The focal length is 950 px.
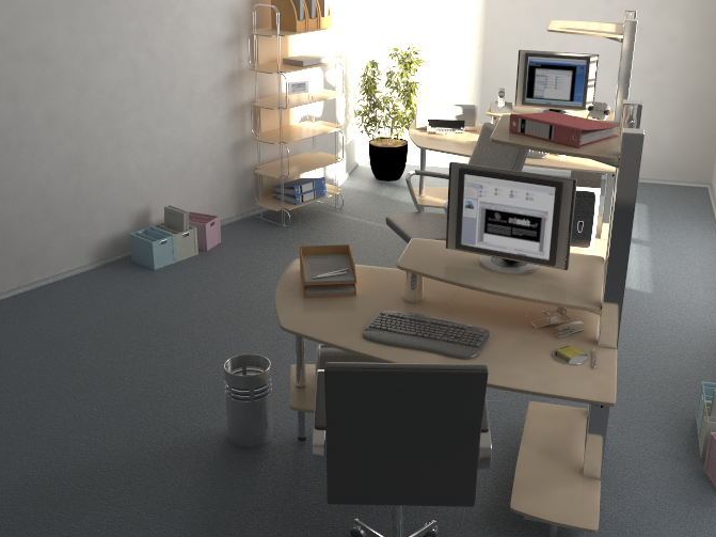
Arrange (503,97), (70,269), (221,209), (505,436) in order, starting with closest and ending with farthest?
(505,436) < (70,269) < (503,97) < (221,209)

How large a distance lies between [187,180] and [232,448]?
284 cm

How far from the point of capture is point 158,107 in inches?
248

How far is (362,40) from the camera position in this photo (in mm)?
8164

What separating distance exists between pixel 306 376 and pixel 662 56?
4.76 m

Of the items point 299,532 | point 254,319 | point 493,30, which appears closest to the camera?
point 299,532

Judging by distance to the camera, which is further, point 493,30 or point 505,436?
point 493,30

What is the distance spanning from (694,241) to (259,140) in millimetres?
3155

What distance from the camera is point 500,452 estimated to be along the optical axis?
4.26 m

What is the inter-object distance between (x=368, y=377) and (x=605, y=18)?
5.66 m

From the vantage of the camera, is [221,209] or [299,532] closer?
[299,532]

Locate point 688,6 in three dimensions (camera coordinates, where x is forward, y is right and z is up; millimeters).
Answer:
(7415, 2574, 2035)

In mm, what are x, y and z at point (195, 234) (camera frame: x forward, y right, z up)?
(6371, -1095, 230)

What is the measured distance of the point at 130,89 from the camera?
6083 mm

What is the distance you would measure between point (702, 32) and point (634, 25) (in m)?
1.98

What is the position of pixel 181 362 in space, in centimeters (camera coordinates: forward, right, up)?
(501, -94, -50)

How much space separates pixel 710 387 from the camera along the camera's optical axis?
4461mm

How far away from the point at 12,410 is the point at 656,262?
4149 mm

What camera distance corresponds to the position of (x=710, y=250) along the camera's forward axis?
6.55 m

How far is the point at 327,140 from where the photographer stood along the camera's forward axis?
7.63 m

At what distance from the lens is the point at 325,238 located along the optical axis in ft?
22.1

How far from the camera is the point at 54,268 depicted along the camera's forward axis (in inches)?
236

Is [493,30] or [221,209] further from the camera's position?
[493,30]
